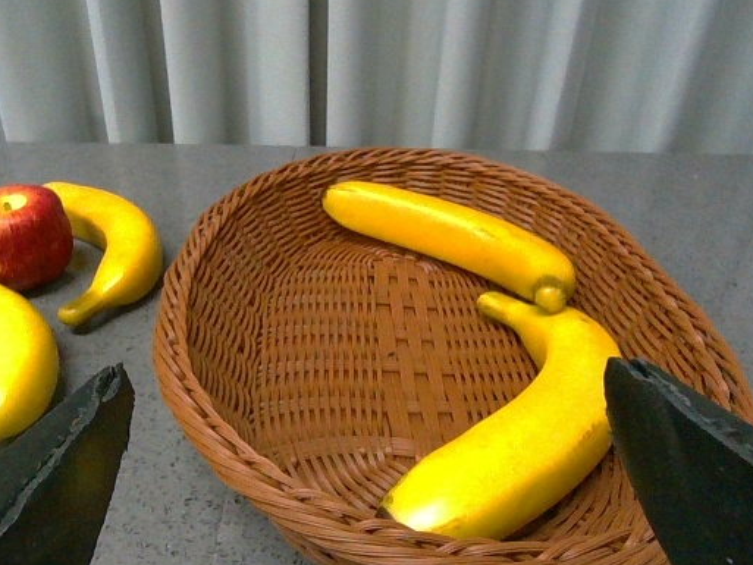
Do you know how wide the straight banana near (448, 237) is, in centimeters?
3.9 centimeters

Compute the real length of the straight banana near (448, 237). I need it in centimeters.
17.1 centimeters

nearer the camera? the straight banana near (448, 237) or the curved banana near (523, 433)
the curved banana

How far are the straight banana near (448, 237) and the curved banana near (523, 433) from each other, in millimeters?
165 millimeters

